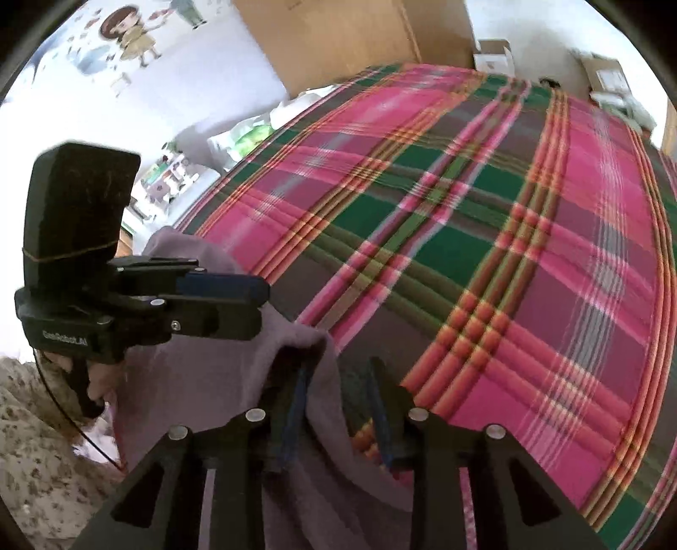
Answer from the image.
What depth would a depth sensor at the camera report for the bedspread at pixel (x=507, y=253)?

125mm

Is the spot at pixel (x=422, y=309) or the garment at pixel (x=190, y=380) the nearer one?

the spot at pixel (x=422, y=309)

Estimate depth: the spot at pixel (x=218, y=351).

163mm

